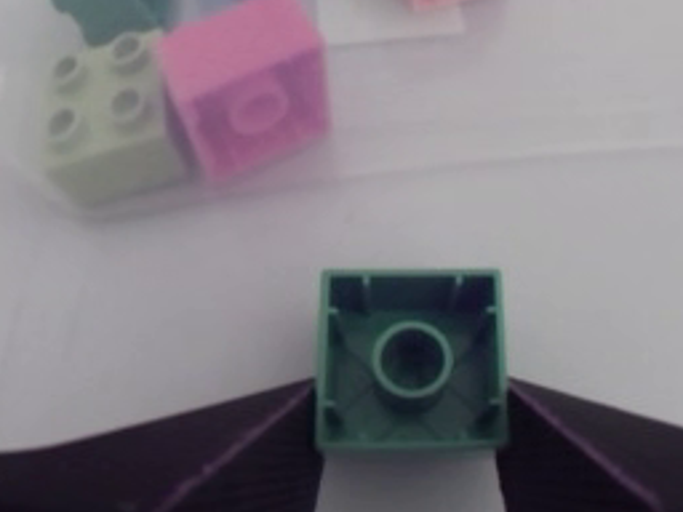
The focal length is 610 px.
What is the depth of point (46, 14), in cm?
16.1
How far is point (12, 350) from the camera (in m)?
0.12
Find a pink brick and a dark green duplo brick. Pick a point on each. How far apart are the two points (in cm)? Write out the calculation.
Pink brick: at (241, 60), depth ~ 11.1 cm
Dark green duplo brick: at (409, 332), depth ~ 9.7 cm
Difference in the image plane ~ 5.9 cm
Depth difference = 11.1 - 9.7 = 1.4 cm
Straight-line distance = sqrt(difference in the image plane**2 + depth difference**2) = sqrt(5.9**2 + 1.4**2) = 6.1 cm
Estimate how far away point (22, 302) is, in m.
0.12
